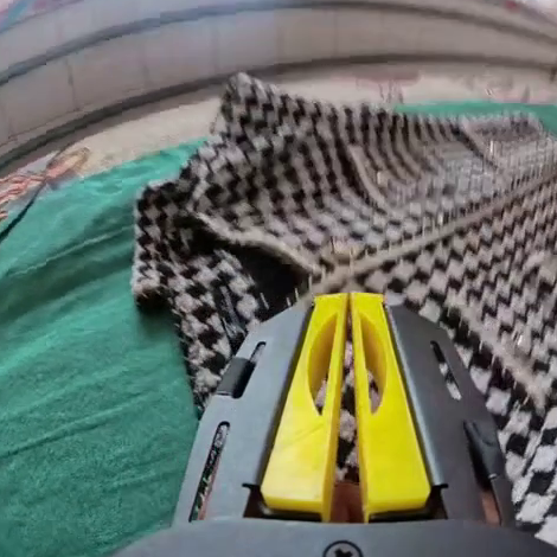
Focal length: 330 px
Input: How far is the spot at pixel (527, 30) from me, looking through this camera? Report lengths in cm. Return JSON.
Output: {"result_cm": 149.3}
Input: Estimate the true distance between the spot at pixel (527, 30) and the spot at pixel (407, 33). Report lengths in cm. Return JSON.
Output: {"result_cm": 116.0}
Input: Estimate depth: the spot at pixel (320, 7). Report lengths in cm. Return JSON.
Output: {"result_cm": 112.9}
